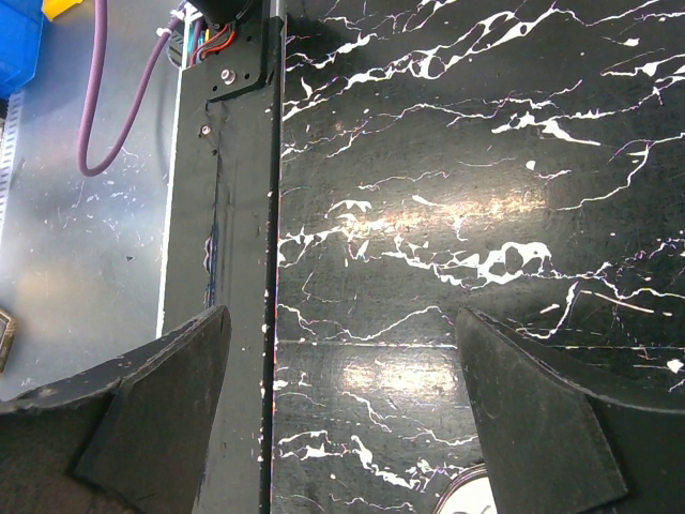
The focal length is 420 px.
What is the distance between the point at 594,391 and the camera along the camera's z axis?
0.075m

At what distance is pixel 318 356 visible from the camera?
31.4 cm

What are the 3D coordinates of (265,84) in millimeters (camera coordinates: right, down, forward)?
(-74, -163, 383)

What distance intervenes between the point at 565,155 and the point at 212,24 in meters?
0.351

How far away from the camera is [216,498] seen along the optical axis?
0.333 meters

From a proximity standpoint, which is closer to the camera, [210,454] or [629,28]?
[629,28]

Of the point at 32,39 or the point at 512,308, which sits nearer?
the point at 512,308

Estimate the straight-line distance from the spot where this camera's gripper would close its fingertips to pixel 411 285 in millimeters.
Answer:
148

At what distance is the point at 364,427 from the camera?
0.288m

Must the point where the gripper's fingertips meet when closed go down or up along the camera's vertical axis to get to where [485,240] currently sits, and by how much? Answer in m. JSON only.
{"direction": "up", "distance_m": 0.033}

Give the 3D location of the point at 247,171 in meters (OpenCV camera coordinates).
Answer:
(-0.089, -0.080, 0.375)

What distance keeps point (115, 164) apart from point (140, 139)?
0.154ft

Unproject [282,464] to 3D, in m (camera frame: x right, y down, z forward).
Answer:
(-0.049, 0.152, 0.314)

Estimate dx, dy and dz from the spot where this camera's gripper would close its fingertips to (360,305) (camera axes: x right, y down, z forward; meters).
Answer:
(0.011, 0.013, 0.156)

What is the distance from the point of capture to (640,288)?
228mm

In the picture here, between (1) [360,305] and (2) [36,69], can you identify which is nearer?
(1) [360,305]

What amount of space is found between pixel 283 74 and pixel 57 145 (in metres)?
0.359

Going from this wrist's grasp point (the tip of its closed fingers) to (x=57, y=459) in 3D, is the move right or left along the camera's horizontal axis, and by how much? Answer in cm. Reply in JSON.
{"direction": "left", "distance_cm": 4.1}

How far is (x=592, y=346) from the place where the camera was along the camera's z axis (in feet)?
0.768

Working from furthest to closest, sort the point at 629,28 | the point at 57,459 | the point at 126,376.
the point at 629,28 > the point at 126,376 > the point at 57,459

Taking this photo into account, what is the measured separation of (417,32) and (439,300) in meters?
0.206

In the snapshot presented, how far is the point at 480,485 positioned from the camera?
0.769ft

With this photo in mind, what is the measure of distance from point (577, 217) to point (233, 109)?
12.17 inches

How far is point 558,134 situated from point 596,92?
0.032 m

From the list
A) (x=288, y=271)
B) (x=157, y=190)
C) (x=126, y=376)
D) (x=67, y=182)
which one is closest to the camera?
(x=126, y=376)

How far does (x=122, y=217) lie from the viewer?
17.65 inches

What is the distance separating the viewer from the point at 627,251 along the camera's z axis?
23.4 cm
